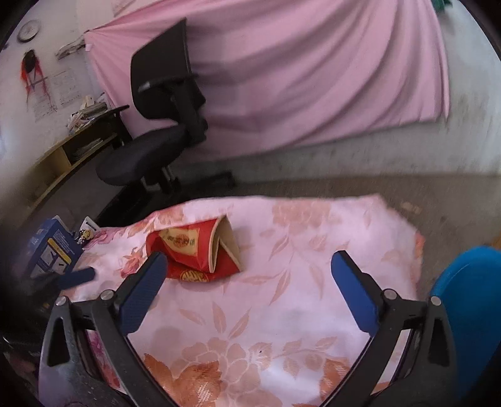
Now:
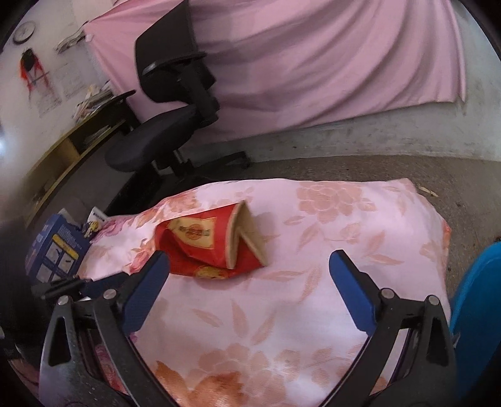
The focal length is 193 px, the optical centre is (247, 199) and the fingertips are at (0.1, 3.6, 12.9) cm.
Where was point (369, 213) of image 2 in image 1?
[336, 225]
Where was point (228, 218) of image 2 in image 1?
[211, 229]
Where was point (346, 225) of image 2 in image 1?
[314, 236]
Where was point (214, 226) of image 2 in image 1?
[198, 236]
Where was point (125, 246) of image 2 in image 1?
[116, 254]
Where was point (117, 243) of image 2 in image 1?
[109, 251]
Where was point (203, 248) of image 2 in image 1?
[188, 255]
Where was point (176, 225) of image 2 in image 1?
[165, 234]
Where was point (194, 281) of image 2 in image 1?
[179, 283]
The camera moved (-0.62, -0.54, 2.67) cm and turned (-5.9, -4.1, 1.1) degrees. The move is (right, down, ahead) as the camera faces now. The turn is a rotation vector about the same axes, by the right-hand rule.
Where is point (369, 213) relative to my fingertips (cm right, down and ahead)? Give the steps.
Same point in image 1: (336, 225)
Lens distortion: too large to triangulate
Estimated depth: about 14.6 cm
Right of the camera: about 10.9 cm
Down from the camera: about 1.2 cm
Offset = (right, down, depth) - fingertips = (10.9, 1.2, 14.6) - (0.1, 3.6, 12.9) = (10.8, -2.4, 1.7) cm
Between the fingers? no
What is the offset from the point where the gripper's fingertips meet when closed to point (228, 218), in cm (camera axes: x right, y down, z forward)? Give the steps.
Same point in image 1: (211, 229)
Lens distortion: small
Without the rotation = (211, 229) rotated by (5.9, 4.1, -1.1) degrees = (226, 209)
Shift in y = 209 - 218 = -9 px, too small to triangulate
Estimated depth: about 16.0 cm
Right of the camera = (x - centre x) * depth / focal length = (228 - 247) * 16.0 / 193 = -1.6 cm
Down from the camera = (y - centre y) * depth / focal length = (218 - 199) * 16.0 / 193 = 1.6 cm
Offset = (right, down, depth) - fingertips = (-1.6, 1.6, 16.0) - (0.1, 3.6, 12.9) = (-1.7, -2.0, 3.1) cm
Between the fingers? no
